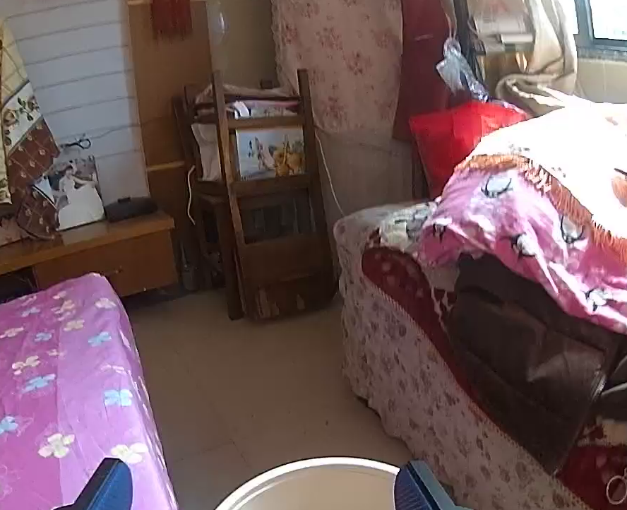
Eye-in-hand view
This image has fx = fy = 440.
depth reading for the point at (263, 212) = 1.61 m
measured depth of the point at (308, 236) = 1.59 m
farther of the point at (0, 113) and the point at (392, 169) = the point at (392, 169)
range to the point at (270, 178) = 1.54 m
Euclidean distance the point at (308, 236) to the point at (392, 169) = 0.43 m
